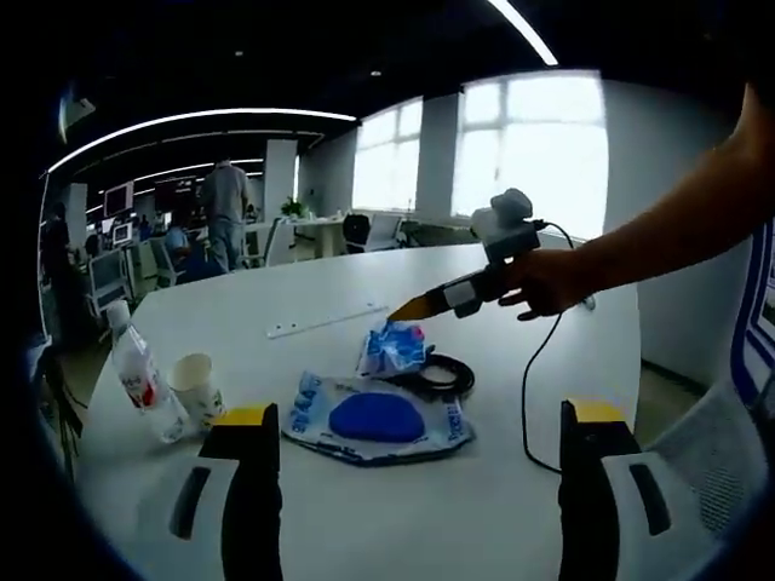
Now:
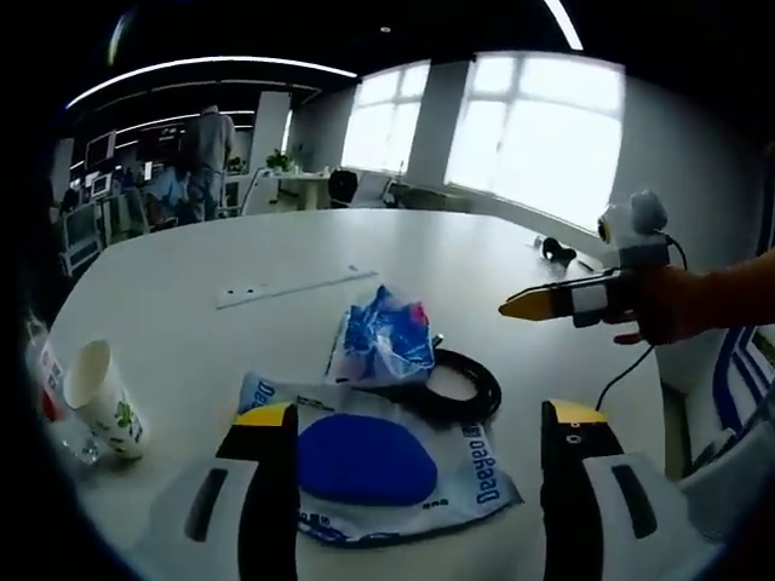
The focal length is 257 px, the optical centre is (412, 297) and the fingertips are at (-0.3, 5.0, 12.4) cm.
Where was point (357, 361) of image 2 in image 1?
[374, 360]
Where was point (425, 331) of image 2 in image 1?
[421, 342]
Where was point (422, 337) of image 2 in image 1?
[419, 346]
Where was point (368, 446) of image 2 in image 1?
[381, 408]
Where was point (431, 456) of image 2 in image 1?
[421, 415]
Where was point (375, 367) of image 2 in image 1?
[386, 364]
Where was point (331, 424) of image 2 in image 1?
[357, 398]
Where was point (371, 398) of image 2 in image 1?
[384, 384]
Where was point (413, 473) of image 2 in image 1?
[408, 424]
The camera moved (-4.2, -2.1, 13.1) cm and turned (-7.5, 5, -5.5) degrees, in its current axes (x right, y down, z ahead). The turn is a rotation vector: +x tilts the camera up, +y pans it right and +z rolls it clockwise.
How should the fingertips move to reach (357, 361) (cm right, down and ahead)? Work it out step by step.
In image 1: (374, 360)
Lens distortion: small
Corrected for the turn = (374, 360) rotated by (7.5, -5, 5.5) degrees = (348, 321)
Disparity in y = 321 - 361 = -40 px
Pixels from centre = 321 - 297 = 24 px
Depth = (focal length × move down - pixels from centre × move ahead) / disparity = (257 × (-2.1) - 24 × 13.1) / (-40) = (-539.7 - 314.4) / (-40) = -854.1 / (-40) = 21.4 cm
Right of the camera ≈ -4.8 cm
Down from the camera ≈ 5.5 cm
From the fingertips = (right, down, depth) - fingertips = (-4.8, 5.5, 21.4) - (-0.3, 5.0, 12.4) = (-4.5, 0.5, 9.0) cm
Between the fingers? no
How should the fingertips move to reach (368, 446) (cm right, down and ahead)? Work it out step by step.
In image 1: (381, 408)
Lens distortion: too large to triangulate
Depth by eye ≈ 16.6 cm
Right of the camera ≈ -3.3 cm
Down from the camera ≈ 11.0 cm
From the fingertips = (right, down, depth) - fingertips = (-3.3, 11.0, 16.6) - (-0.3, 5.0, 12.4) = (-3.0, 6.0, 4.2) cm
Between the fingers? no
